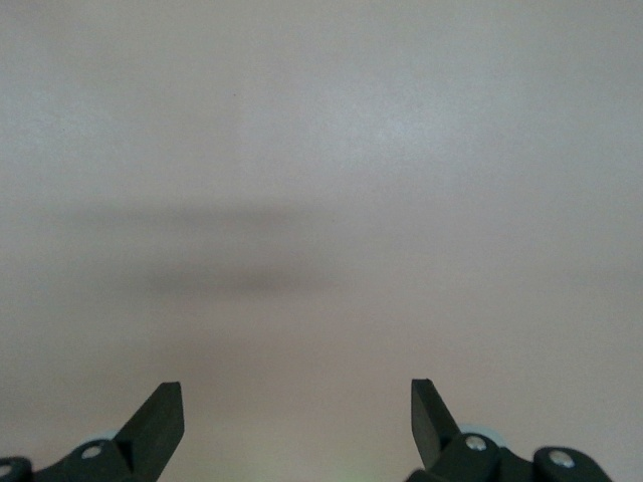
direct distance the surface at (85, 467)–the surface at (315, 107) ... 51.9 cm
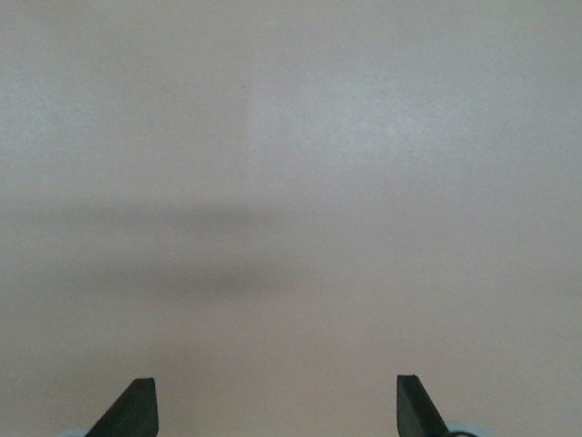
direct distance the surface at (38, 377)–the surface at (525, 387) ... 77.6 cm
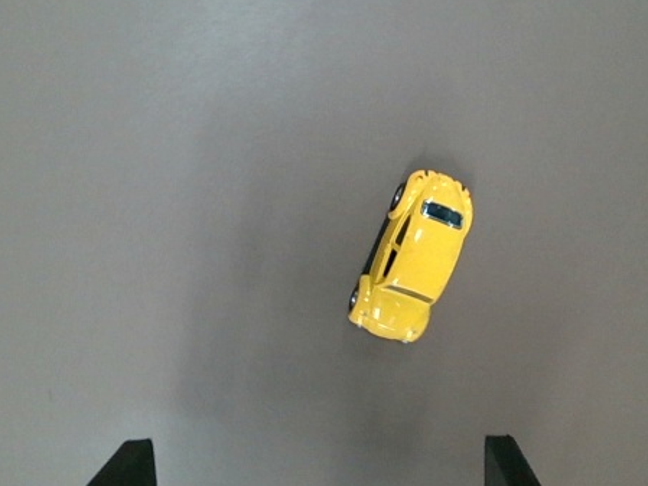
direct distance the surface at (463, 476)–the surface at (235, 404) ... 17.3 cm
